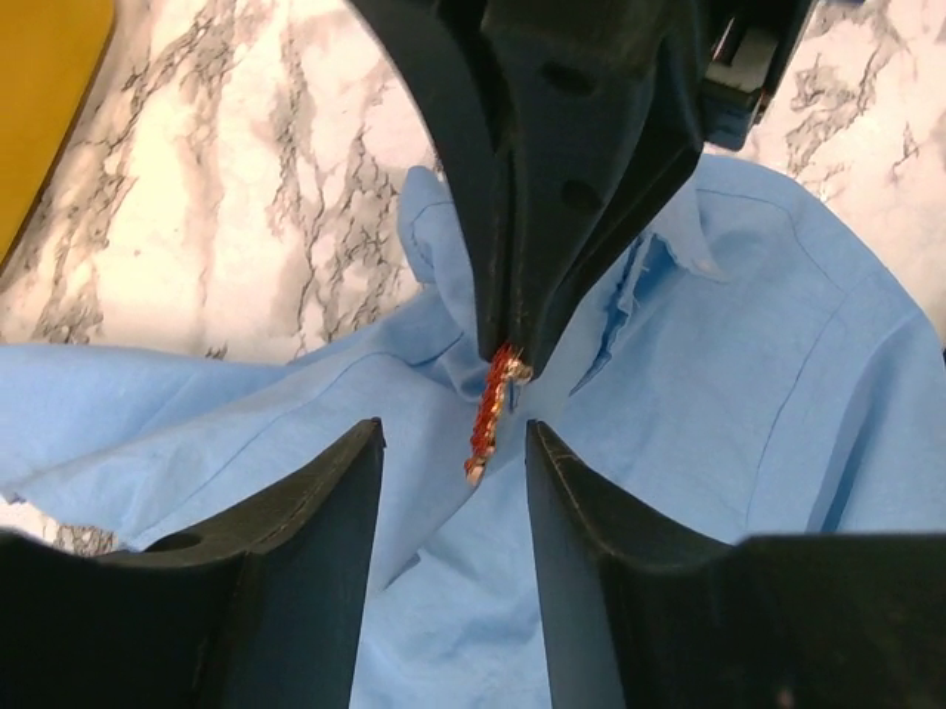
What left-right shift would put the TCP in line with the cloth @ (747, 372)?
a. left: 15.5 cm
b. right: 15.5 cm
b. right: 15.5 cm
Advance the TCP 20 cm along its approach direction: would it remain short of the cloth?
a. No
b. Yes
a. No
